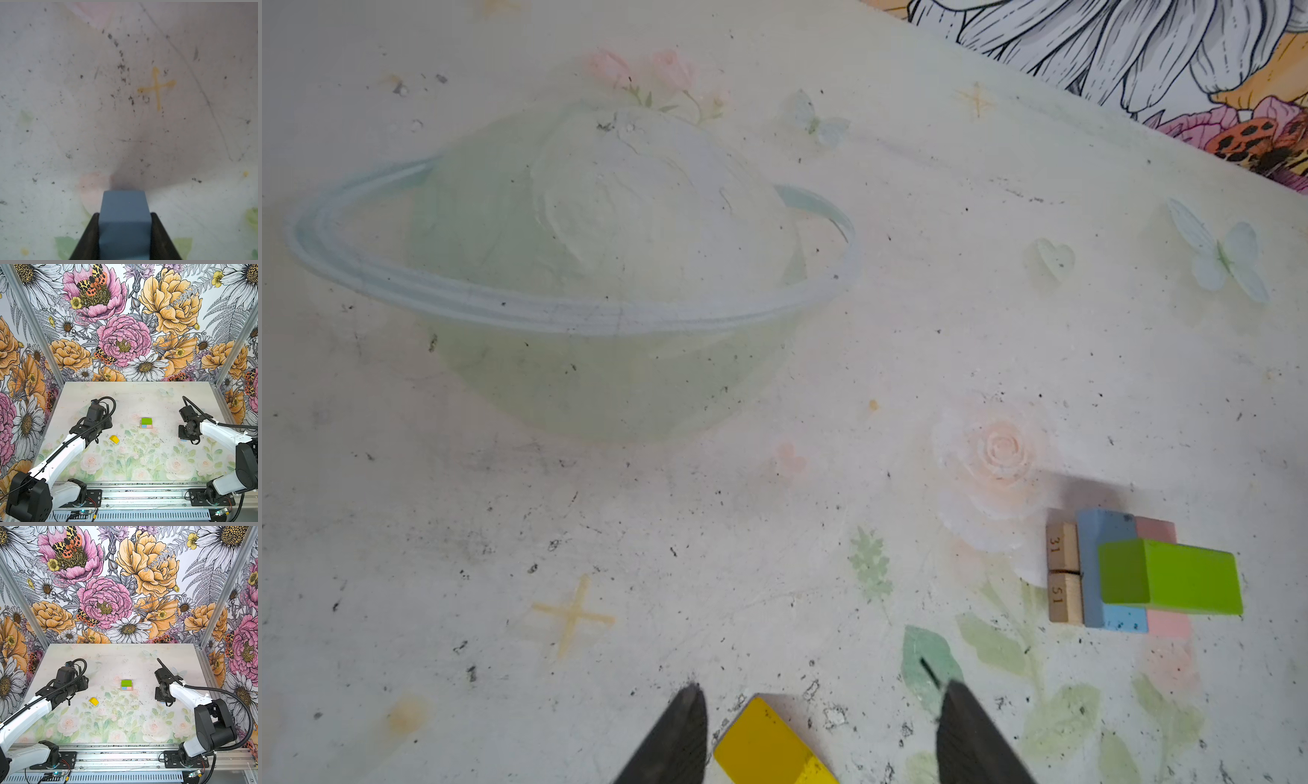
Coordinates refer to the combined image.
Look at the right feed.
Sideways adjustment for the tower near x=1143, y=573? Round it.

16 centimeters right

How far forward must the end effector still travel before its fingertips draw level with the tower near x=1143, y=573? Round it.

13 centimeters

